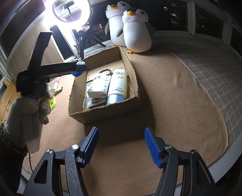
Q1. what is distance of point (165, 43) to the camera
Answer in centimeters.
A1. 37.8 centimeters

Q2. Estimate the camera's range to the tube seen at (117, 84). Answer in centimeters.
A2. 23.4 centimeters

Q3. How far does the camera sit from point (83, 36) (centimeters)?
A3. 36.7 centimeters

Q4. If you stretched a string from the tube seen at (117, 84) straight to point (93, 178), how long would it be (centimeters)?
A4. 24.2 centimeters

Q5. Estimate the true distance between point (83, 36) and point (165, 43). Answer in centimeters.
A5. 43.9 centimeters

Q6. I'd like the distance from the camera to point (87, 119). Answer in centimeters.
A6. 21.1 centimeters

